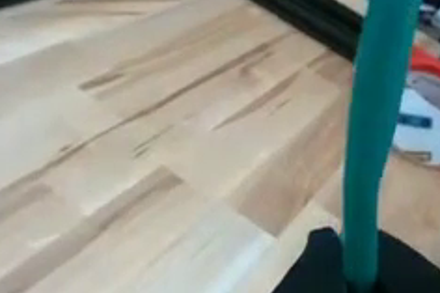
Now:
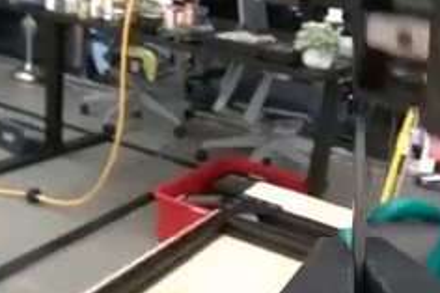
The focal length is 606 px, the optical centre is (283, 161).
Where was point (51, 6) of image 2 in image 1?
out of view
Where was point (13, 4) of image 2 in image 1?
out of view
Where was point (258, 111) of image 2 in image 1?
out of view
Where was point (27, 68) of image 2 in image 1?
out of view
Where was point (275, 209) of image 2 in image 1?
out of view
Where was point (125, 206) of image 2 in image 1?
out of view
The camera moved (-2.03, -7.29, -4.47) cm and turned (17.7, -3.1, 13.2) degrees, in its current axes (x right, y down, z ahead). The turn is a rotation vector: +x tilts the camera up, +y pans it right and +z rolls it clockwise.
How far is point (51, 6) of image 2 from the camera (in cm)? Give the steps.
In image 1: out of view, so can't triangulate
Depth by eye ≈ 226.7 cm
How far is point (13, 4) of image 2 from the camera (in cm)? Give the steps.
In image 1: out of view, so can't triangulate
Depth by eye ≈ 229.8 cm
